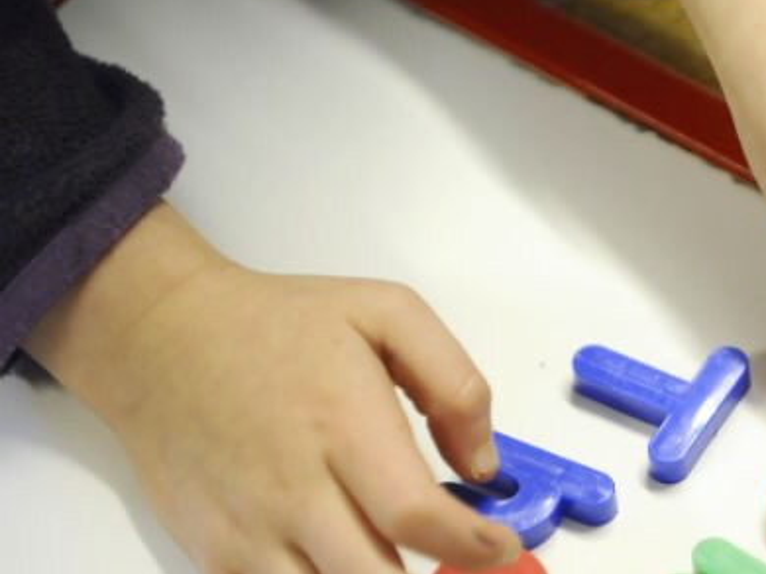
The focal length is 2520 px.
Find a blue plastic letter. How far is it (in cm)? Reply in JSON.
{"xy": [666, 401], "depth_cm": 50.7}
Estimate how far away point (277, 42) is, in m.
0.598
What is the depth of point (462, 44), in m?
0.588
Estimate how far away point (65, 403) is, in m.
0.536
